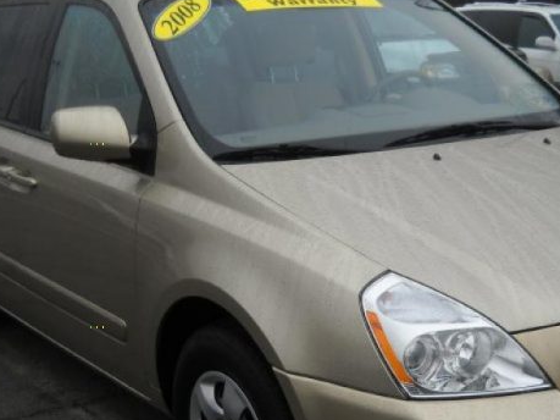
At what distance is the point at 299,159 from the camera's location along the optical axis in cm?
331

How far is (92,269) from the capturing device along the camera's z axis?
3767mm

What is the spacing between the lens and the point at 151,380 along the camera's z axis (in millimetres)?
3529

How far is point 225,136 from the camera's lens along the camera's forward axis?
3.40 meters

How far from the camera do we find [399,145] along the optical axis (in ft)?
11.3

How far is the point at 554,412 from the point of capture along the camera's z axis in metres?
2.57

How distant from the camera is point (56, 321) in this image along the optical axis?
4.16 metres

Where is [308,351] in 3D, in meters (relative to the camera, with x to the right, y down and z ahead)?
(0.07, 0.36, 2.74)

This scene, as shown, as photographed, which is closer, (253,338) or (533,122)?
(253,338)

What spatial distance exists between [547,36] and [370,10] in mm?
11982

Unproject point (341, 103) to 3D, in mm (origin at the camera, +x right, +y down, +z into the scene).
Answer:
(208, -363, 3664)

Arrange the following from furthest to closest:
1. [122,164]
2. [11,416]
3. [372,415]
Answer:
[11,416] > [122,164] > [372,415]

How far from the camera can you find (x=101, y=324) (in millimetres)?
3759

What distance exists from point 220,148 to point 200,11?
2.22ft

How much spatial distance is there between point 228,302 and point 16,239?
1.65m

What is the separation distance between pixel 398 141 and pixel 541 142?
0.51 m

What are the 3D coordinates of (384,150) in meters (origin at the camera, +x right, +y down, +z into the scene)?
(0.33, -0.19, 3.40)

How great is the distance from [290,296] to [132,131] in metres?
1.08

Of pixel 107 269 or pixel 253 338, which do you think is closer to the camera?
pixel 253 338

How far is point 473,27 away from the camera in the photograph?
176 inches

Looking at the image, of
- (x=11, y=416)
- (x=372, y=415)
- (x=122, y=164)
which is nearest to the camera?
(x=372, y=415)

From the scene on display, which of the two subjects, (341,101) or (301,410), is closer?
(301,410)

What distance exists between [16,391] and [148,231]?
65.8 inches
